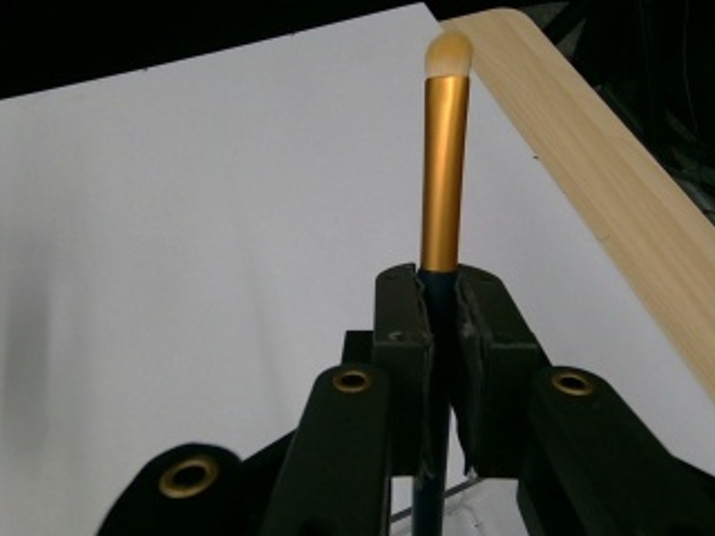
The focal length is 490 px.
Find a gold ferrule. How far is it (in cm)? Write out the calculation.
Position in the image: (447, 88)
Edge pixels: (442, 271), (447, 77)
Apparent size = √((447 − 442)² + (271 − 77)²) = 194 px
Physical size ≈ 3.5 cm
Depth = focal length × physical size ÷ apparent size = 490 × 3.5 ÷ 194 = 8.8 cm
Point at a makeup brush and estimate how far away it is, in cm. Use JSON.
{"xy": [450, 48], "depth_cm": 8.6}
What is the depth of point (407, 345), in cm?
7.5
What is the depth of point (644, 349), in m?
0.27
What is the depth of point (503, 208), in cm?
32.1
